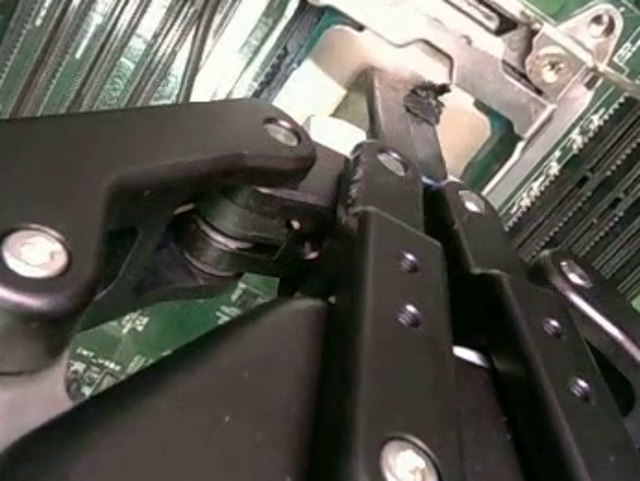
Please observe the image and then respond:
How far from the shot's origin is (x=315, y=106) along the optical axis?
153mm

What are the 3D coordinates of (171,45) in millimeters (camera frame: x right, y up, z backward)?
(-32, 41, -153)

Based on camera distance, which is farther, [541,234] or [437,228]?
[541,234]

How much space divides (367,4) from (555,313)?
0.07m

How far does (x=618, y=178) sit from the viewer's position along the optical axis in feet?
0.55

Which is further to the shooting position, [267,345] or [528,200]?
[528,200]

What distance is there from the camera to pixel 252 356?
0.08 meters

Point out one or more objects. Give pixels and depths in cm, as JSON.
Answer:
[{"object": "cover", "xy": [457, 23], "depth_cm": 14.5}]

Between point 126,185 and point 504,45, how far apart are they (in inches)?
3.75

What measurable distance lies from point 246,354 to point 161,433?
14 millimetres

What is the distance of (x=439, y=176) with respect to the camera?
0.14 meters

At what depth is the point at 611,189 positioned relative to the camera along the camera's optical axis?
0.17m

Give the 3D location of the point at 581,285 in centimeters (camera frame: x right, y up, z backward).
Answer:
(4.2, -0.7, -11.7)

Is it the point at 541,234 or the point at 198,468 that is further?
the point at 541,234

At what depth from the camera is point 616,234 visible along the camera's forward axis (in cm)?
17.5

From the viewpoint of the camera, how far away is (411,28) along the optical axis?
14.4 cm

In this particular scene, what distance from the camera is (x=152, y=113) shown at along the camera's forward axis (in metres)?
0.10
